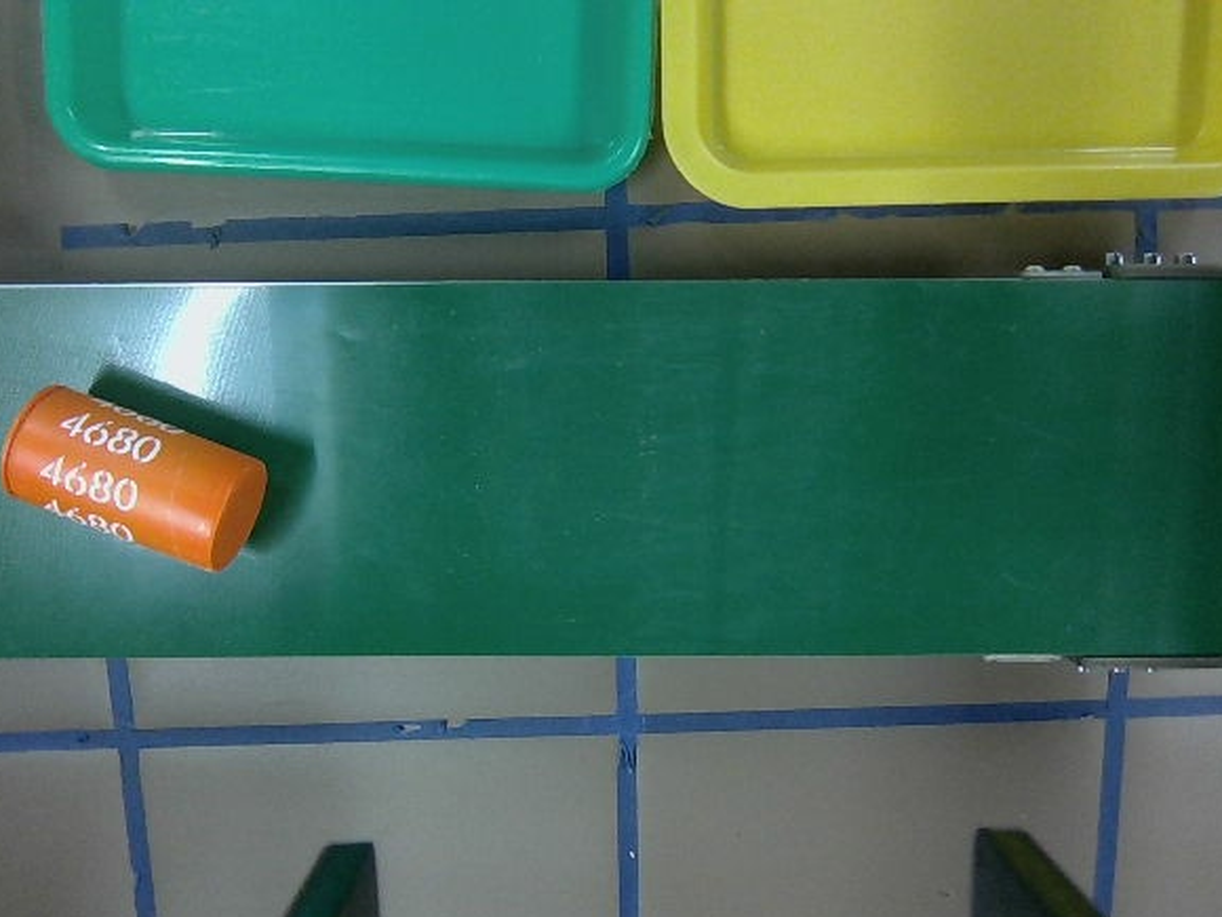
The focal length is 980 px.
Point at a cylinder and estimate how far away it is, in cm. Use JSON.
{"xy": [93, 462], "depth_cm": 36.3}
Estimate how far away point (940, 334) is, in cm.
37.4
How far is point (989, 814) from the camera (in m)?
0.484
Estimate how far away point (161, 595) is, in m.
0.395
